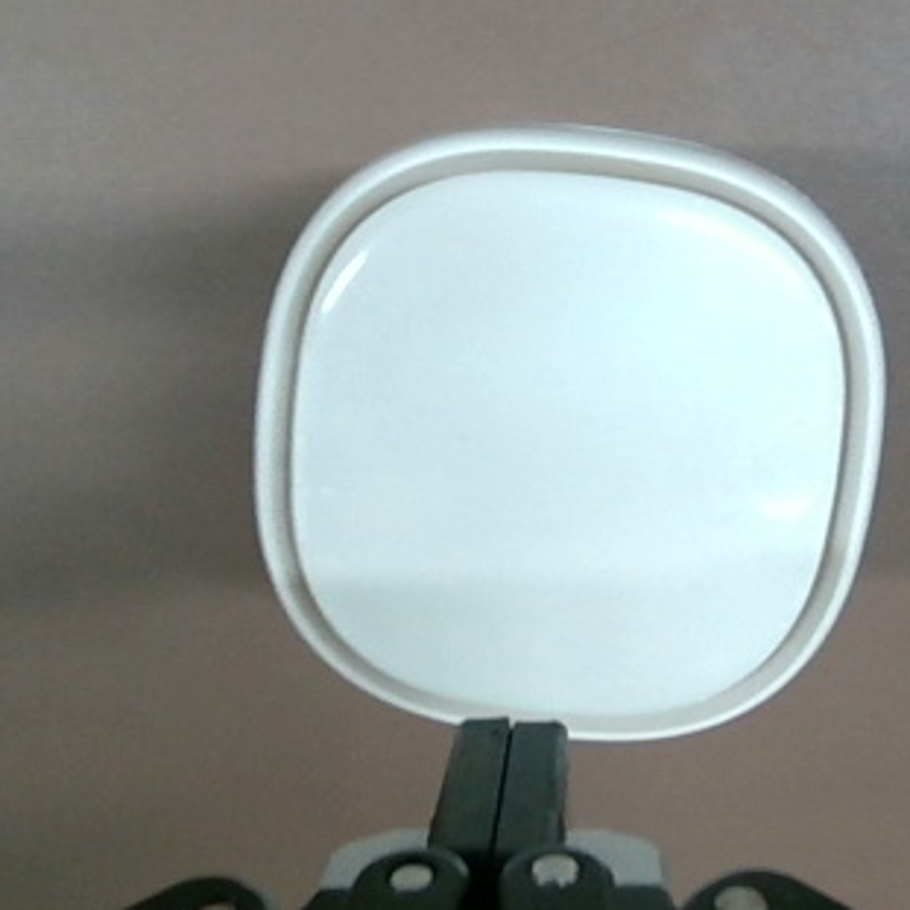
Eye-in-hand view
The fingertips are 22 cm off the table.
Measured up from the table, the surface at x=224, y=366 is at 0 cm.
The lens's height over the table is 37 cm.
